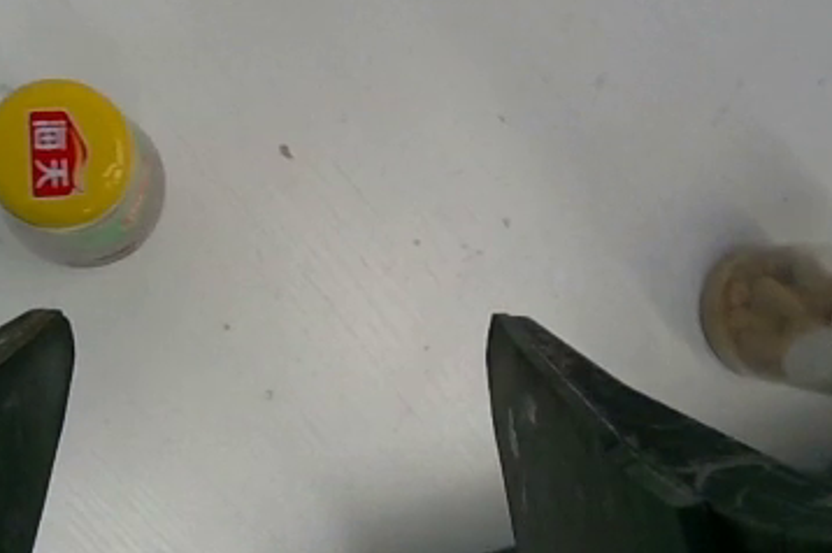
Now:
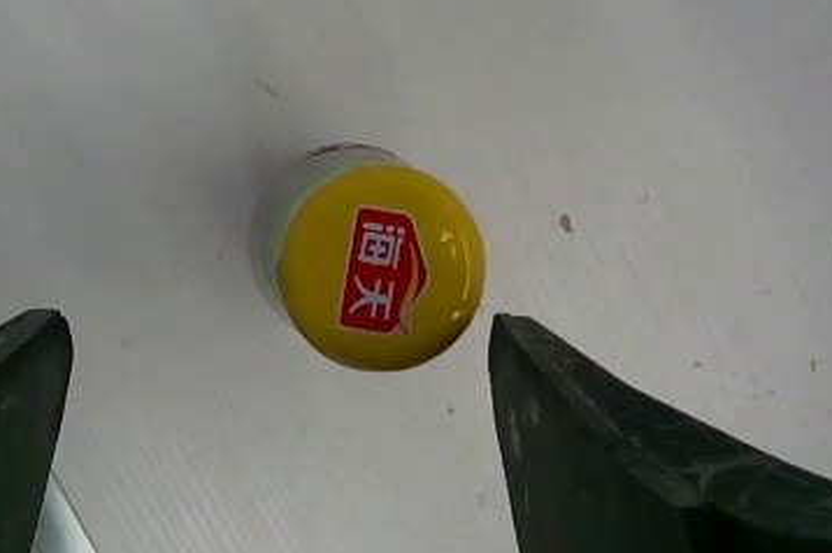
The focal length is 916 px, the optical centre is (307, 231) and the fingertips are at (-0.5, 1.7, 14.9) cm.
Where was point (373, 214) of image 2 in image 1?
[40, 114]
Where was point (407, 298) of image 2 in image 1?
[77, 168]
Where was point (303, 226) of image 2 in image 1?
out of view
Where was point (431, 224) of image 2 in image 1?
[83, 115]
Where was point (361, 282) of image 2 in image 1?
[41, 164]
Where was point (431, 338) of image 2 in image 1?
[99, 194]
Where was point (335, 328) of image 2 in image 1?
[32, 201]
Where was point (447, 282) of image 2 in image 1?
[102, 153]
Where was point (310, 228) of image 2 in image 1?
out of view
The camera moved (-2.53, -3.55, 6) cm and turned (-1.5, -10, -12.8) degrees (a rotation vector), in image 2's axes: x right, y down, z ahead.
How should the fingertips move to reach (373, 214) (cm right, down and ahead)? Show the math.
Match in image 1: (40, 114)
Lens distortion: small
With the camera's turn undone = (40, 114) rotated by (1.5, 10, 12.8) degrees = (238, 56)
Parallax in y = 56 - 214 = -158 px
Pixels from centre = 56 - 231 = -175 px
Depth = (focal length * move down - pixels from centre * move ahead) / parallax = (916 * (-3.55) - (-175) * 6) / (-158) = (-3251.8 - (-1050)) / (-158) = -2201.8 / (-158) = 13.9 cm
Right of the camera = (x - centre x) * depth / focal length = (373 - 307) * 13.9 / 916 = 1.0 cm
Down from the camera = (y - centre y) * depth / focal length = (214 - 231) * 13.9 / 916 = -0.3 cm
From the fingertips = (right, down, depth) - fingertips = (1.0, -0.3, 13.9) - (-0.5, 1.7, 14.9) = (1.5, -2.0, -1.0) cm
If I closed now, would that point be between the fingertips? no
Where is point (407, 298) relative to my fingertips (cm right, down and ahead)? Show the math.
Match in image 1: (77, 168)
Lens distortion: small
With the camera's turn undone = (77, 168) rotated by (1.5, 10, 12.8) degrees = (261, 115)
Parallax in y = 115 - 298 = -183 px
Pixels from centre = 115 - 231 = -116 px
Depth = (focal length * move down - pixels from centre * move ahead) / parallax = (916 * (-3.55) - (-116) * 6) / (-183) = (-3251.8 - (-696)) / (-183) = -2555.8 / (-183) = 14.0 cm
Right of the camera = (x - centre x) * depth / focal length = (407 - 307) * 14.0 / 916 = 1.5 cm
Down from the camera = (y - centre y) * depth / focal length = (298 - 231) * 14.0 / 916 = 1.0 cm
From the fingertips = (right, down, depth) - fingertips = (1.5, 1.0, 14.0) - (-0.5, 1.7, 14.9) = (2.0, -0.7, -0.9) cm
If I closed now, would that point be between the fingertips? maybe
